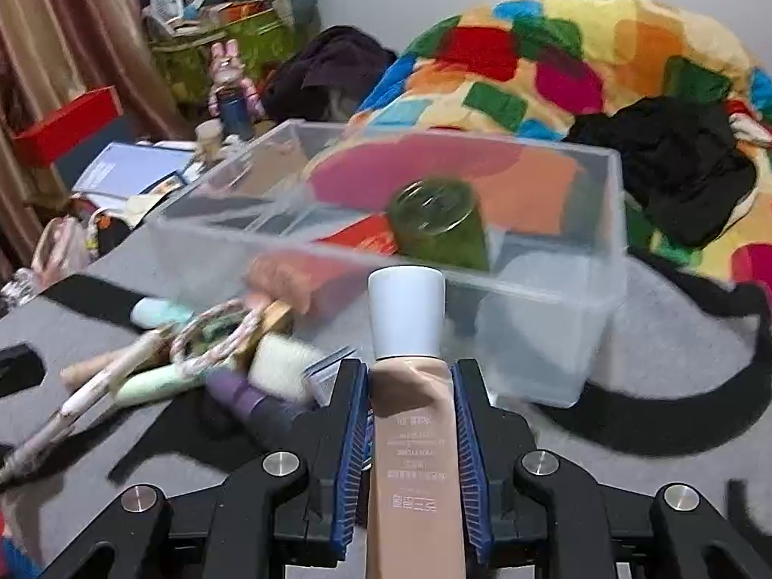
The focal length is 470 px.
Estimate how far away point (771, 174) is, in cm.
53.3
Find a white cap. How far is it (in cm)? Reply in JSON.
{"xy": [407, 314], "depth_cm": 12.8}
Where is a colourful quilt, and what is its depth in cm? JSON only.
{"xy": [638, 60], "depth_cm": 72.6}
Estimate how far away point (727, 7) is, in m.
1.16
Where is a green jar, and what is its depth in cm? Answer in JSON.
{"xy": [438, 224], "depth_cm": 18.9}
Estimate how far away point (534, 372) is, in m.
0.21
